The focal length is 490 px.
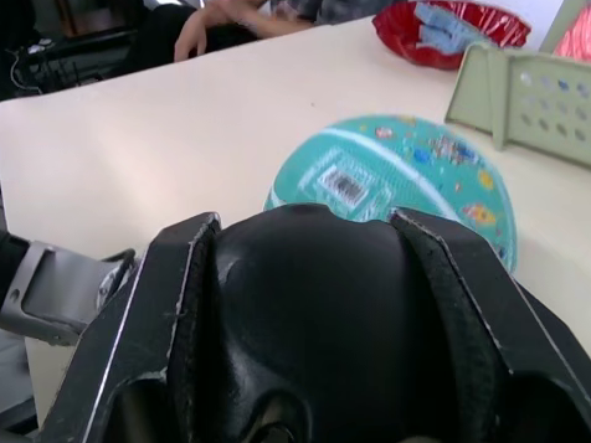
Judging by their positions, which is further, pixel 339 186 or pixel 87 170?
pixel 87 170

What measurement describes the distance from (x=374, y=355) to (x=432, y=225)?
2.6cm

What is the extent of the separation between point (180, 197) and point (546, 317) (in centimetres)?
48.2

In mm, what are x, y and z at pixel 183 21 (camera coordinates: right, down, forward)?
(-326, -584, 1356)

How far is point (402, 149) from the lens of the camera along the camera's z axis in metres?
0.304

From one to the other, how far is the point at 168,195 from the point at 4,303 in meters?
0.247

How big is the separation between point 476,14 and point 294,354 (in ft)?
2.974

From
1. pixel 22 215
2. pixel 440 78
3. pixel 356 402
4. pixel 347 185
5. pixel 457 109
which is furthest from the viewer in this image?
pixel 440 78

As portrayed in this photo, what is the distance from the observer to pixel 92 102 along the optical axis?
700mm

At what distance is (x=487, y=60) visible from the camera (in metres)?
0.553

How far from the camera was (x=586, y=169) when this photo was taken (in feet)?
1.816

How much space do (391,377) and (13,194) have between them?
567 mm

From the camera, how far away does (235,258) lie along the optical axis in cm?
7.6

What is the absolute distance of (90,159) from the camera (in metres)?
0.579

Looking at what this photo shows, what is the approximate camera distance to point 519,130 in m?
0.572

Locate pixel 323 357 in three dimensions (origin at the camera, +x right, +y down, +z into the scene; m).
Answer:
(0.004, 0.018, 0.066)

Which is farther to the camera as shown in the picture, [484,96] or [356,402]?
[484,96]

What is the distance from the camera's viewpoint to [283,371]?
6.5 centimetres

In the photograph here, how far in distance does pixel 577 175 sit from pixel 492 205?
0.309 meters

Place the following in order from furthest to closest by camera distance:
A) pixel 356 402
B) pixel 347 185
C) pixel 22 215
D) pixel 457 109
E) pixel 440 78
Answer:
pixel 440 78, pixel 457 109, pixel 22 215, pixel 347 185, pixel 356 402

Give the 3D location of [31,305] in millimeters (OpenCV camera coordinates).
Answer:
(-169, 55, 299)

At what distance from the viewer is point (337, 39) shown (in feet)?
2.818
